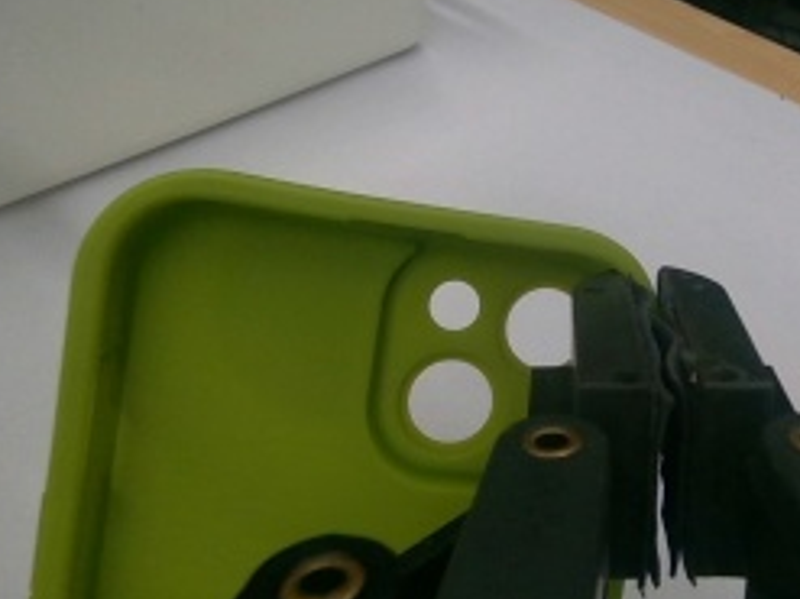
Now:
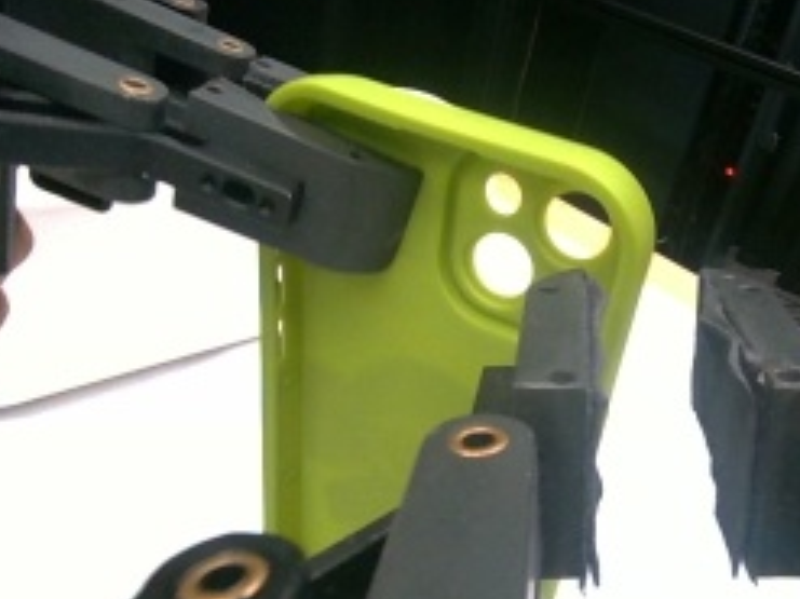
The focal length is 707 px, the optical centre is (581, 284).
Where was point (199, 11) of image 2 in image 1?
moved
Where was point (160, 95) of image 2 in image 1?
moved
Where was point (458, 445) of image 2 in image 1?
on the gripper
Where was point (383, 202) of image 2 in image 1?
moved
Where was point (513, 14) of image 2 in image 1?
out of view
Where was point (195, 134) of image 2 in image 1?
moved
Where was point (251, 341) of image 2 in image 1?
[162, 150]
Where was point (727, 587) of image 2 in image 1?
hidden
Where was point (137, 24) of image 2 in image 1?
moved
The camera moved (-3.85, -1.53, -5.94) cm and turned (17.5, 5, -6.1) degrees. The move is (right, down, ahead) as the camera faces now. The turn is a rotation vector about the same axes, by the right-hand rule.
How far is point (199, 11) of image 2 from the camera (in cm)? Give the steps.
Same point in image 1: it moved, so can't triangulate
Estimated depth ≈ 15.6 cm
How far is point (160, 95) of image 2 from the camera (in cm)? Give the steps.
Same point in image 1: it moved, so can't triangulate
Estimated depth ≈ 11.7 cm
